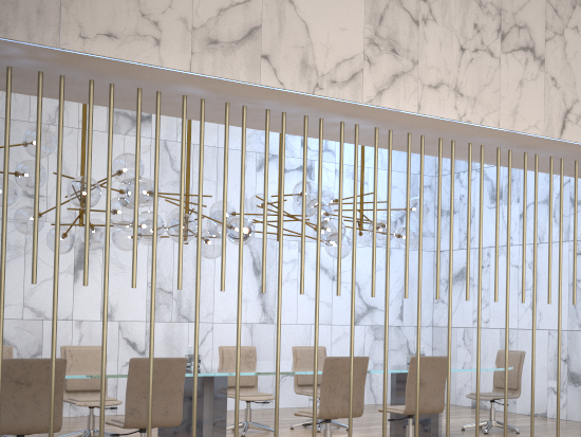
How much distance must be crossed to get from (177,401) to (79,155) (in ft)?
18.5

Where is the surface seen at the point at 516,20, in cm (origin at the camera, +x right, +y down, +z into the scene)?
(138, -120, 574)

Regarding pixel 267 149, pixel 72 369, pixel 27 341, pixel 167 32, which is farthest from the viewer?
pixel 27 341

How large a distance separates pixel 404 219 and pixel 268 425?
5.27 meters

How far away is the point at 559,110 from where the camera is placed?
5.87 metres

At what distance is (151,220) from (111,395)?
15.2 ft

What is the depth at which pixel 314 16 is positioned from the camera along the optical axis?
196 inches

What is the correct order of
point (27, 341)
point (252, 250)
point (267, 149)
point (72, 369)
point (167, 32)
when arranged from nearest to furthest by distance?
point (167, 32) → point (267, 149) → point (72, 369) → point (27, 341) → point (252, 250)

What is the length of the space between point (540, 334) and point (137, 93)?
32.1 feet

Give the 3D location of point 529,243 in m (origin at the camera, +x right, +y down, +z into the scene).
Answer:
(3.51, 0.37, 13.56)

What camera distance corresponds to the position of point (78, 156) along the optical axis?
1258 cm

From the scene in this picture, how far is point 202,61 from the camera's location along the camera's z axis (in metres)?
4.64

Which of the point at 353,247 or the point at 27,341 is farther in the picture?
the point at 27,341

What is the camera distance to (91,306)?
12484 mm

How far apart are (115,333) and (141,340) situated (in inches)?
14.3

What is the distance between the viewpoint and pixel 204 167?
1348 cm

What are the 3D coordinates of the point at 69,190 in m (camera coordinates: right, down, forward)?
(-1.88, -0.23, 8.22)

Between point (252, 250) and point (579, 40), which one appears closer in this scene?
point (579, 40)

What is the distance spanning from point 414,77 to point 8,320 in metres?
8.13

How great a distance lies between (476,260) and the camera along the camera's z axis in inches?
572

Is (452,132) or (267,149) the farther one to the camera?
(452,132)

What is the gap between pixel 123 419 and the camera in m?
7.87

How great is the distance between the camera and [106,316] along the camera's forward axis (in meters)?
4.56
